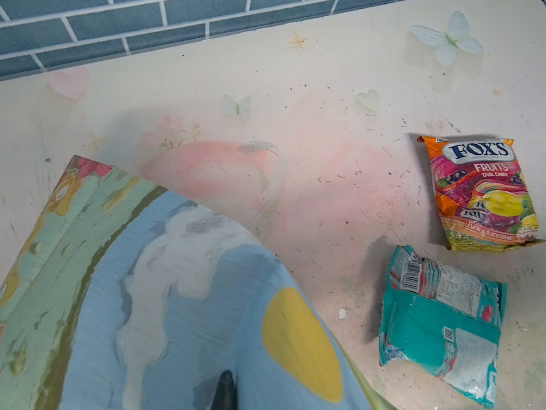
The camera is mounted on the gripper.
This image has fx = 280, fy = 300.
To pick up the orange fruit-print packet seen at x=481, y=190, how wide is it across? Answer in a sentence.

A gripper closing on the orange fruit-print packet seen at x=481, y=190 needs an opening of about 11.2 centimetres.

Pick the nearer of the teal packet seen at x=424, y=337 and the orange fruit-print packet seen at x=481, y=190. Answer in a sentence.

Of the teal packet seen at x=424, y=337 and the orange fruit-print packet seen at x=481, y=190, the shallower in depth is the teal packet.

